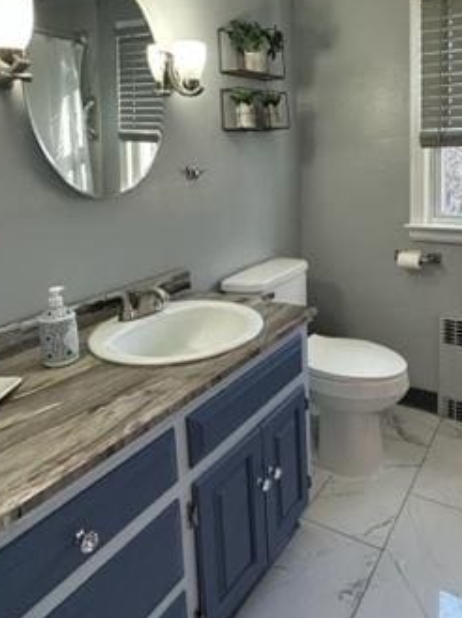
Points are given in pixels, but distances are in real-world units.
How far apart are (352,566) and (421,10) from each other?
215 centimetres

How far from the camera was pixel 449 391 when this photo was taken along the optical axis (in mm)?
2266

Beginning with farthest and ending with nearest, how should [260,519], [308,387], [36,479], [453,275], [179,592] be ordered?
1. [453,275]
2. [308,387]
3. [260,519]
4. [179,592]
5. [36,479]

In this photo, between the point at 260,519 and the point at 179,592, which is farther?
the point at 260,519

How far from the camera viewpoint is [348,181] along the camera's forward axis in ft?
7.47

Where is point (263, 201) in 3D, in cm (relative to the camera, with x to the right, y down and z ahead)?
(16, -51, 222)

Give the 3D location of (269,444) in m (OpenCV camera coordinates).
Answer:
(0.13, 0.37, 1.48)

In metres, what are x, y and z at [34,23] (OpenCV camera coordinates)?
(-0.52, -0.77, 1.26)

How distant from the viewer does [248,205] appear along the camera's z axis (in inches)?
84.2

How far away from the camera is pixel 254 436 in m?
1.41

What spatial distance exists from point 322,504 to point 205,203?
3.98 ft

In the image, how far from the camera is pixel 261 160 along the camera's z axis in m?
2.15

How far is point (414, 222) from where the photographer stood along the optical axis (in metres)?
2.14

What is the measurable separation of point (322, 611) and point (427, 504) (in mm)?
566

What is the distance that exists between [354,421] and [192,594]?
0.88m

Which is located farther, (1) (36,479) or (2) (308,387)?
(2) (308,387)

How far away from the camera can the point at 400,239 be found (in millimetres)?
2208

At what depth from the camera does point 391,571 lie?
64.0 inches

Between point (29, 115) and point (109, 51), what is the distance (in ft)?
1.16

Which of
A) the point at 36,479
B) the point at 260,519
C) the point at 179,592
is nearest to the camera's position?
the point at 36,479

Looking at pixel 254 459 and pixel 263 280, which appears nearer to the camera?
pixel 254 459

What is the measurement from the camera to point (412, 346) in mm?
2339

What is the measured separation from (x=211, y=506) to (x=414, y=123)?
5.62 ft
